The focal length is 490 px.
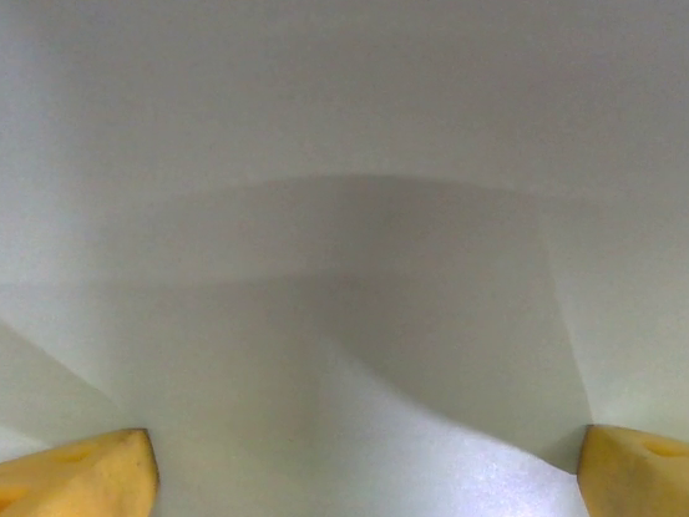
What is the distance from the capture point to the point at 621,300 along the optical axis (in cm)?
8.0

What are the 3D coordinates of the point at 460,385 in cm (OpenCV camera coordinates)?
(2.1, 2.3, 8.6)

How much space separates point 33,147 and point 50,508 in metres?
0.05

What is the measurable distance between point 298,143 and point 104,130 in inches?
1.15

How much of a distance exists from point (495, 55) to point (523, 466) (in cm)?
7.3

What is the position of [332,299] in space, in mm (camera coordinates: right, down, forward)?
(-2, 7, 82)

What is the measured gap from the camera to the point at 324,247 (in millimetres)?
79

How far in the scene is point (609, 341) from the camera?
0.08 metres

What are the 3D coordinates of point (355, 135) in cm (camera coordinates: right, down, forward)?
(0.2, -1.8, 7.3)

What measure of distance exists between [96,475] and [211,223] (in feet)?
0.14

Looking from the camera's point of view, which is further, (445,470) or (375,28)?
(445,470)

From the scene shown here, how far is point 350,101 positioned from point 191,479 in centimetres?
7.7

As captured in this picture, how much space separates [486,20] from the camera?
67 mm

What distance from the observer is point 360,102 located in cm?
7.2

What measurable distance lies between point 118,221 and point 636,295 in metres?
0.09

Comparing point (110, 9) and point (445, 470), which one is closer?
point (110, 9)

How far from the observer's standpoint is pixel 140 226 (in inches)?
3.11

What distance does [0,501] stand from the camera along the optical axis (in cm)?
7.1

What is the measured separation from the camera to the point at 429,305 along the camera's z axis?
0.268ft

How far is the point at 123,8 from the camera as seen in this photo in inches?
2.71
